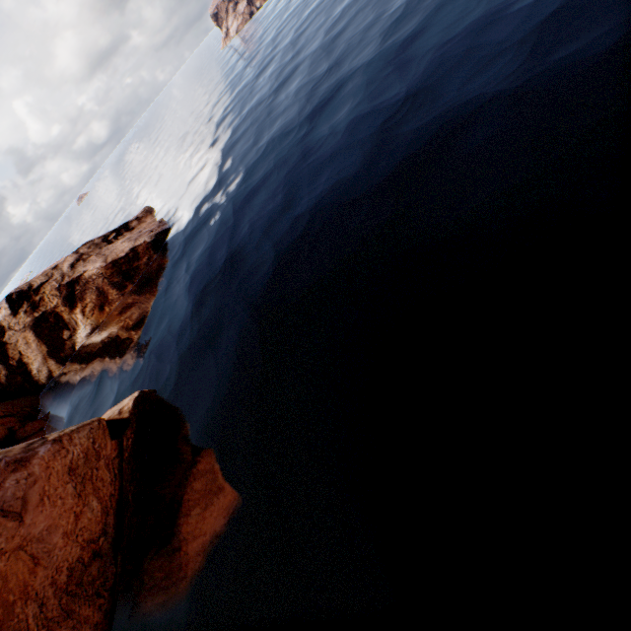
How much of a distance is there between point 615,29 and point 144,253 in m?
47.2

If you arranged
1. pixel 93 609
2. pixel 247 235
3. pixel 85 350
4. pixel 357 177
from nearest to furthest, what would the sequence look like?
pixel 93 609, pixel 357 177, pixel 247 235, pixel 85 350

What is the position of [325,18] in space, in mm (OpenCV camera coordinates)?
(1680, -48228, 51188)

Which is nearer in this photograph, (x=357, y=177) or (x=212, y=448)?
(x=212, y=448)

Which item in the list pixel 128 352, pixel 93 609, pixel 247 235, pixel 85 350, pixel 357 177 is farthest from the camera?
pixel 85 350

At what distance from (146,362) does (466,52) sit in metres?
34.6

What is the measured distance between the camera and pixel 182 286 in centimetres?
3209

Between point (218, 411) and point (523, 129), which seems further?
point (218, 411)

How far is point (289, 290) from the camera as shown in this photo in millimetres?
20625

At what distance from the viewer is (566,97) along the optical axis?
48.4 feet

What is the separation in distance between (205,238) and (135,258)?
1452cm

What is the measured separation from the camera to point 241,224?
3094 centimetres

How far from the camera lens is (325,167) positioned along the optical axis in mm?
26000

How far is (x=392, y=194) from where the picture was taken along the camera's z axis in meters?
19.0

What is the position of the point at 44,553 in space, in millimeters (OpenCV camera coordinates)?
(-12344, 10860, 14391)

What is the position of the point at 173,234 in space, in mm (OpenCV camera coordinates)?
(-19728, -11263, 43688)

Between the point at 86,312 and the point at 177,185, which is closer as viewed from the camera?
the point at 86,312

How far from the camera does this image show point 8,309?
41750 mm

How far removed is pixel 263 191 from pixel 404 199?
699 inches

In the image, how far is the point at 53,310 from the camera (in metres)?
42.5

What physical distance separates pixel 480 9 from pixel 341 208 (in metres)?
18.6

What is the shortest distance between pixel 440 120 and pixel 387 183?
16.7 ft

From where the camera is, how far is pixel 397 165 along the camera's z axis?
20.1 meters
